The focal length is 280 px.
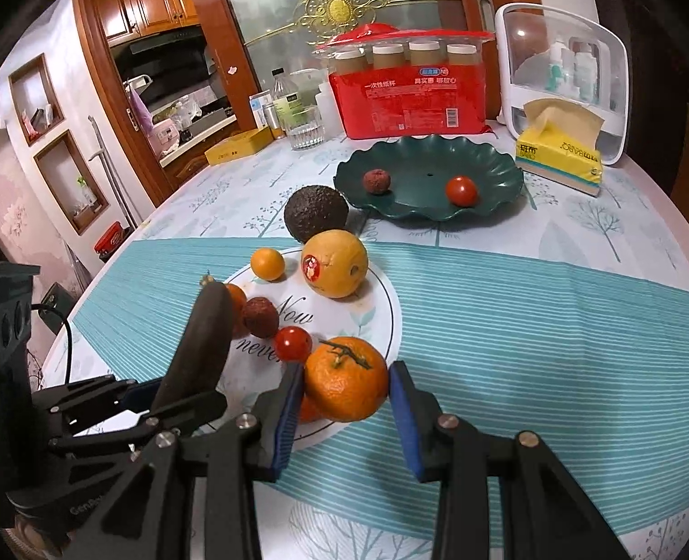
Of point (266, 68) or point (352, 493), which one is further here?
point (266, 68)

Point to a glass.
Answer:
(306,129)

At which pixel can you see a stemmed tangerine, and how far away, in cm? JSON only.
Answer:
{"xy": [345, 379], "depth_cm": 10.5}

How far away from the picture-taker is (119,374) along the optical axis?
0.225 meters

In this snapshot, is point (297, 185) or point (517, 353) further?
point (297, 185)

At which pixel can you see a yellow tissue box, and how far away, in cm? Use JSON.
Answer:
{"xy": [558, 156], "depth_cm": 26.4}

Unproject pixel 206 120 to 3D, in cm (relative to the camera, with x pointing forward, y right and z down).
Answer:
(144.1, -90.0, -106.1)

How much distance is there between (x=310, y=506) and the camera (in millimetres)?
122

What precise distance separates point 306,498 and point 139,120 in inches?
63.36

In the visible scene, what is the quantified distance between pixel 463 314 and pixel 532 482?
156mm

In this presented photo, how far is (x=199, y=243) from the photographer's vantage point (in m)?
0.368

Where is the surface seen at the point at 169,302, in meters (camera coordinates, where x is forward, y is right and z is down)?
(0.288, -0.212, 0.025)

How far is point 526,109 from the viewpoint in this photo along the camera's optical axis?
274 mm

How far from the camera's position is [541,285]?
0.191 meters

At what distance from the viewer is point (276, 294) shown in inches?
9.91

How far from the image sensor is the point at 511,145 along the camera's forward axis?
1.281 feet

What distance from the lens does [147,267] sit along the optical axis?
0.370 m

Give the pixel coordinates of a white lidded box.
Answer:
(567, 75)

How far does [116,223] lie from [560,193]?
1.742 m

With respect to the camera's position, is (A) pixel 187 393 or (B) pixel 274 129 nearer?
(A) pixel 187 393

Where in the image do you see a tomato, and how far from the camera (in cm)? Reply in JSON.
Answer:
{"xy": [461, 190], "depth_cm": 26.2}

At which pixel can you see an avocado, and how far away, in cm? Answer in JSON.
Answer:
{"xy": [315, 213], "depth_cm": 24.7}

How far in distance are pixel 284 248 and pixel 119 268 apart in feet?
1.273
